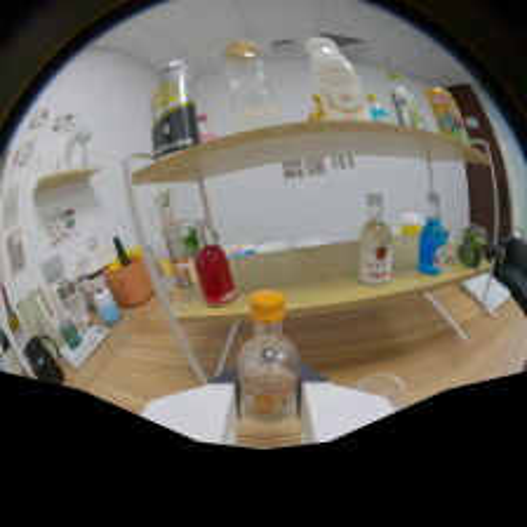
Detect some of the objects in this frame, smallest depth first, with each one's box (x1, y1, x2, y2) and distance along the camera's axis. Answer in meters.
- clear glass cup: [355, 374, 405, 409]; 0.165 m
- blue liquid bottle: [419, 193, 447, 275]; 0.174 m
- clear glass bottle: [360, 193, 393, 285]; 0.184 m
- red liquid bottle: [193, 226, 235, 306]; 0.211 m
- clear glass bottle: [198, 113, 216, 144]; 0.263 m
- orange storage basket: [104, 259, 153, 308]; 0.588 m

